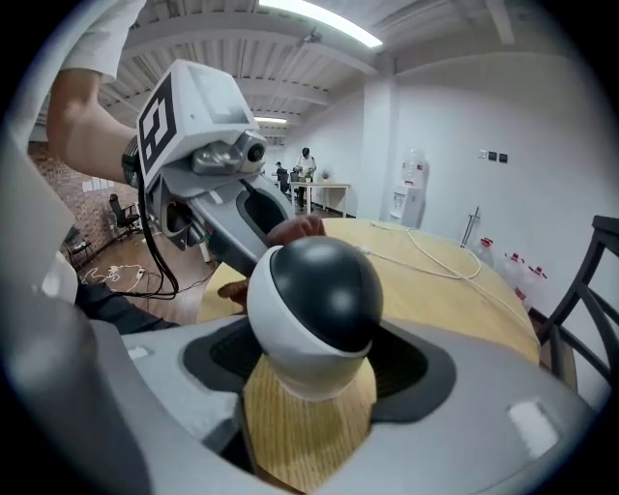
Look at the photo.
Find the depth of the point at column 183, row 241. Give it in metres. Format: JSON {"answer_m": 0.125}
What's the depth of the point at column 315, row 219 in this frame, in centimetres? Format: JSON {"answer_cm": 12.2}
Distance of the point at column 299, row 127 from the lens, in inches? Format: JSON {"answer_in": 153.8}
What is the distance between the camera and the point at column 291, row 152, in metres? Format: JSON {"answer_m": 4.701}
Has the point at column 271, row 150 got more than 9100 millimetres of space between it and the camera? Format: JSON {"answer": false}
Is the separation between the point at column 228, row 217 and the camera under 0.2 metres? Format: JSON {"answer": true}
